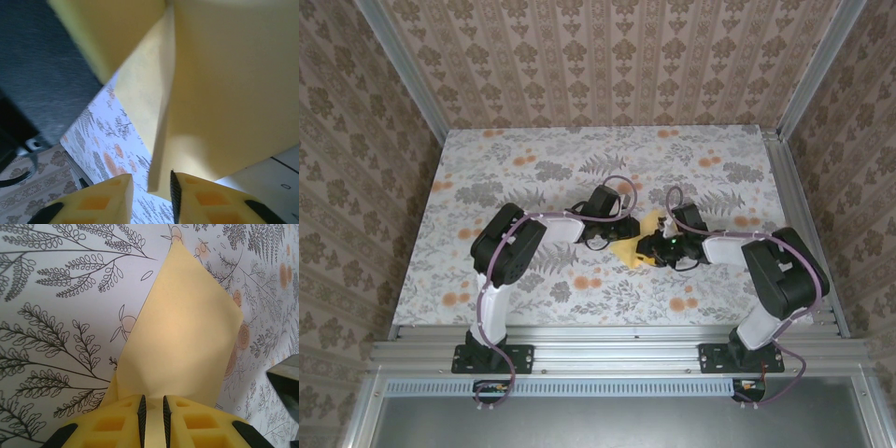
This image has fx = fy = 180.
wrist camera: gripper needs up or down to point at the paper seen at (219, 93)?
up
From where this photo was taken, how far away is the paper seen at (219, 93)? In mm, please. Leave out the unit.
78
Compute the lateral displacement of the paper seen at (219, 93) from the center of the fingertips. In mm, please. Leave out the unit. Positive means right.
+28
